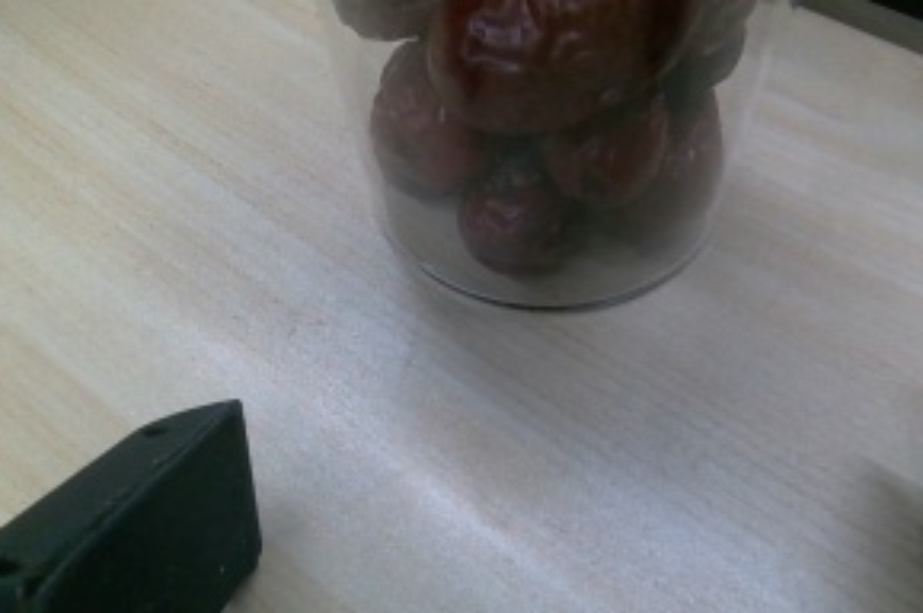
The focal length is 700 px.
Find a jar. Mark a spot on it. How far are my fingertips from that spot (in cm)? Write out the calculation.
Where the fingertips would meet: pixel (584, 423), depth ≈ 11.2 cm
Jar: pixel (547, 119), depth ≈ 8.1 cm
Forward = object depth − fingertip depth = 8.1 − 11.2 = -3.1 cm
Right of the fingertips ≈ -0.7 cm
Down from the fingertips ≈ -3.7 cm
Distance = √(forward² + right² + down²) = √((-3.1)² + (-0.7)² + (-3.7)²) = 4.9 cm
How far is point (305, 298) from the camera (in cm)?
11.6
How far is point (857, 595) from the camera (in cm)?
9.4
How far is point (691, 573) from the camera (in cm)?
9.5
